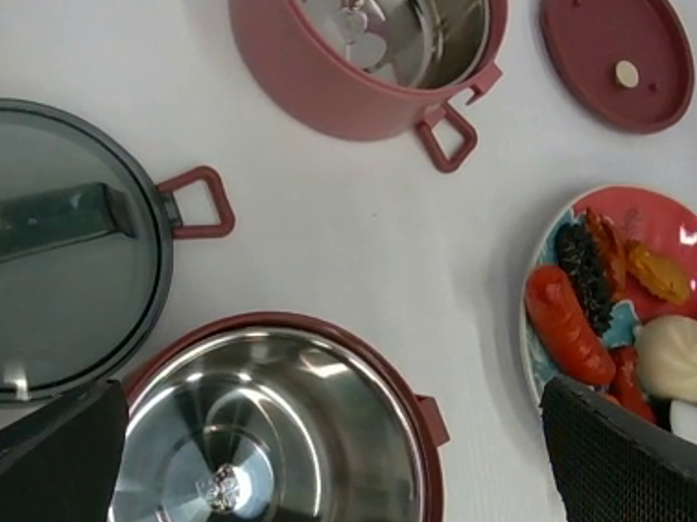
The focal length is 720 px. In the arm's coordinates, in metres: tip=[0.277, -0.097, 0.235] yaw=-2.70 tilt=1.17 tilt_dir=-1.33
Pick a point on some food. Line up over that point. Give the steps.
Food: pixel (561, 325)
Spot straight below the gripper: (150, 443)
Error right in the picture ≈ 0.229 m
Error up in the picture ≈ 0.072 m
Picture right, in the arm's axes = (cos(yaw), sin(yaw)) = (cos(-2.70), sin(-2.70)) = (-0.904, -0.427)
Picture up, in the arm's axes = (-sin(yaw), cos(yaw)) = (0.427, -0.904)
Move = error right × picture right + error up × picture up = 0.229 × (-0.904, -0.427) + 0.072 × (0.427, -0.904) = (-0.176, -0.163) m
Goal = tip + move = (0.277, -0.097) + (-0.176, -0.163) = (0.101, -0.260) m
Distance to move = √((-0.176)² + (-0.163)²) = 0.240 m
Lined up already (within 0.02 m)? 0.240 ≥ 0.02, so no
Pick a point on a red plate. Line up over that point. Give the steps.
Red plate: pixel (651, 218)
Spot straight below the gripper: (150, 443)
Error right in the picture ≈ 0.335 m
Error up in the picture ≈ 0.160 m
Picture right, in the arm's axes = (cos(yaw), sin(yaw)) = (cos(-2.70), sin(-2.70)) = (-0.904, -0.427)
Picture up, in the arm's axes = (-sin(yaw), cos(yaw)) = (0.427, -0.904)
Move = error right × picture right + error up × picture up = 0.335 × (-0.904, -0.427) + 0.160 × (0.427, -0.904) = (-0.235, -0.288) m
Goal = tip + move = (0.277, -0.097) + (-0.235, -0.288) = (0.042, -0.385) m
Distance to move = √((-0.235)² + (-0.288)²) = 0.372 m
Lined up already (within 0.02 m)? 0.372 ≥ 0.02, so no
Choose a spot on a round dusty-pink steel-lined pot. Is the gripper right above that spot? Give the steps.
Round dusty-pink steel-lined pot: pixel (299, 71)
Spot straight below the gripper: (150, 443)
Error right in the picture ≈ 0.064 m
Error up in the picture ≈ 0.193 m
Picture right, in the arm's axes = (cos(yaw), sin(yaw)) = (cos(-2.70), sin(-2.70)) = (-0.904, -0.427)
Picture up, in the arm's axes = (-sin(yaw), cos(yaw)) = (0.427, -0.904)
Move = error right × picture right + error up × picture up = 0.064 × (-0.904, -0.427) + 0.193 × (0.427, -0.904) = (0.025, -0.202) m
Goal = tip + move = (0.277, -0.097) + (0.025, -0.202) = (0.302, -0.299) m
Distance to move = √(0.025² + (-0.202)²) = 0.204 m
Lined up (within 0.02 m)? 0.204 ≥ 0.02, so no
